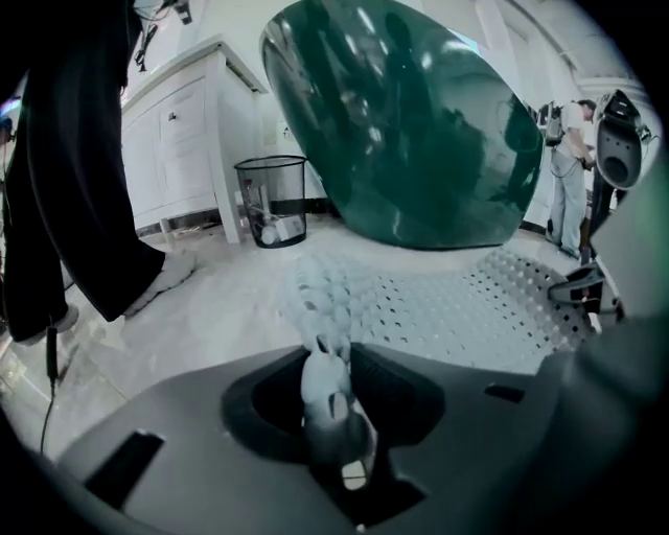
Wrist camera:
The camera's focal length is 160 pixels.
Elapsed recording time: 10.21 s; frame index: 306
Depth-wise, which is further back, pixel (285, 171) or pixel (321, 128)?
=> pixel (285, 171)
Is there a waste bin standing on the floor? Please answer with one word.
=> Yes
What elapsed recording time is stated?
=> The stated elapsed recording time is 10.21 s.
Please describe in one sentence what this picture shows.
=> The picture shows a wide-angle view from a gripper in a pale-floored room, with a large glossy green curved object, a white cabinet, a waste bin and people standing nearby.
What's the depth of pixel (383, 143) in this frame? Give it in inches.
=> 11.5 inches
Please tell me the depth of pixel (341, 164) as seen from the camera. Give it in inches.
=> 14.7 inches
Say which is more distant from the camera: pixel (291, 147) or the bathtub located at (409, 137).
=> pixel (291, 147)
